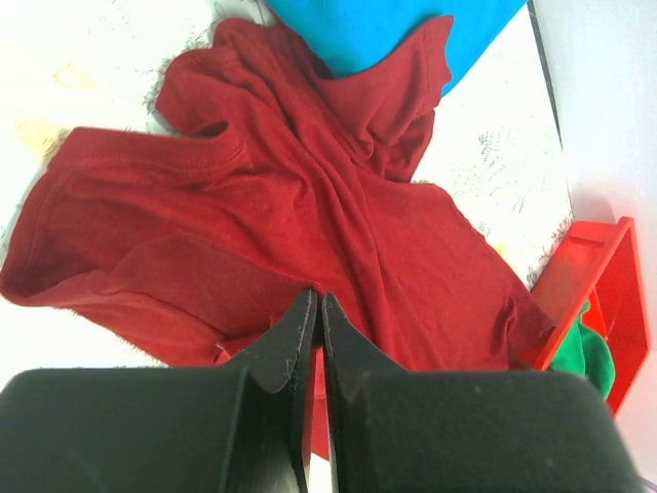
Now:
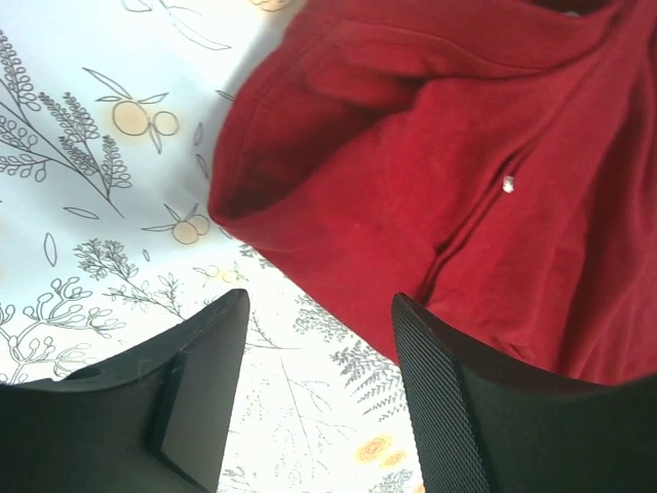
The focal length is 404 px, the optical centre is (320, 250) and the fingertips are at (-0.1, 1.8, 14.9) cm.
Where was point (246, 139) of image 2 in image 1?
[36, 232]
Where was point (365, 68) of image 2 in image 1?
[106, 181]
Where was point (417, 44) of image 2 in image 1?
[138, 166]
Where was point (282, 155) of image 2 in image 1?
[65, 238]
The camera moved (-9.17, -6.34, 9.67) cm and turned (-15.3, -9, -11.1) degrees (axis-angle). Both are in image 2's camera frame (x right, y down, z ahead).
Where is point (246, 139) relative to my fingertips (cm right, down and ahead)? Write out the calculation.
Match in image 1: (36, 232)
Lens distortion: small
Without the rotation = (36, 232) rotated by (15.3, 9, 11.1) degrees = (126, 79)
Disparity in x = 126 − 246 = -120 px
Pixels from centre = 126 − 320 = -194 px
Depth = (focal length × move right − pixels from centre × move ahead) ÷ disparity = (404 × (-9.17) − (-194) × 9.67) ÷ (-120) = (-3704.68 − (-1875.98)) ÷ (-120) = -1828.7 ÷ (-120) = 15.2 cm
Right of the camera = (x − centre x) × depth ÷ focal length = (246 − 320) × 15.2 ÷ 404 = -2.8 cm
Down from the camera = (y − centre y) × depth ÷ focal length = (139 − 250) × 15.2 ÷ 404 = -4.2 cm
Offset = (right, down, depth) − fingertips = (-2.8, -4.2, 15.2) − (-0.1, 1.8, 14.9) = (-2.7, -6.0, 0.3) cm
Between the fingers? no
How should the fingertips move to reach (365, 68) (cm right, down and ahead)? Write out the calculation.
Match in image 1: (106, 181)
Lens distortion: small
Without the rotation = (106, 181) rotated by (15.3, 9, 11.1) degrees = (193, 35)
Disparity in x = 193 − 365 = -172 px
Pixels from centre = 193 − 320 = -127 px
Depth = (focal length × move right − pixels from centre × move ahead) ÷ disparity = (404 × (-9.17) − (-127) × 9.67) ÷ (-172) = (-3704.68 − (-1228.09)) ÷ (-172) = -2476.59 ÷ (-172) = 14.4 cm
Right of the camera = (x − centre x) × depth ÷ focal length = (365 − 320) × 14.4 ÷ 404 = 1.6 cm
Down from the camera = (y − centre y) × depth ÷ focal length = (68 − 250) × 14.4 ÷ 404 = -6.5 cm
Offset = (right, down, depth) − fingertips = (1.6, -6.5, 14.4) − (-0.1, 1.8, 14.9) = (1.7, -8.3, -0.5) cm
Between the fingers? no
